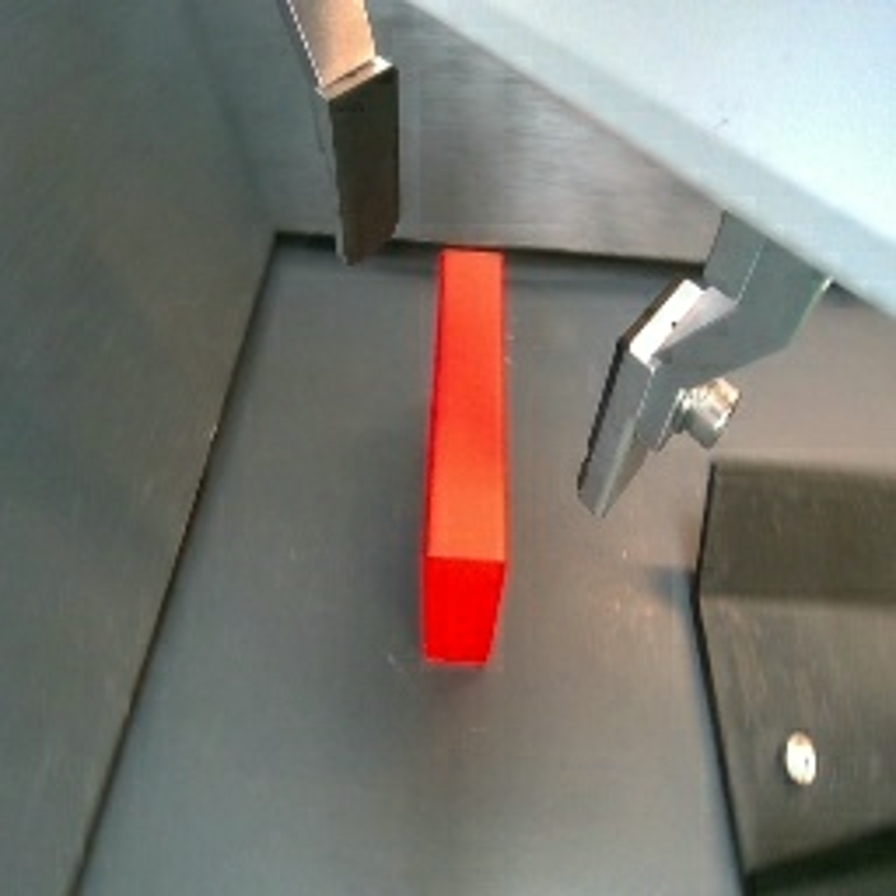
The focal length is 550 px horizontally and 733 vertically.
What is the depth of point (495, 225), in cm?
29.6
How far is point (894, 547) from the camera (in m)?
0.205
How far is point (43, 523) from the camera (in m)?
0.180
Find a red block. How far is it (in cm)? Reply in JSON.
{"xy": [463, 544], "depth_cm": 15.6}
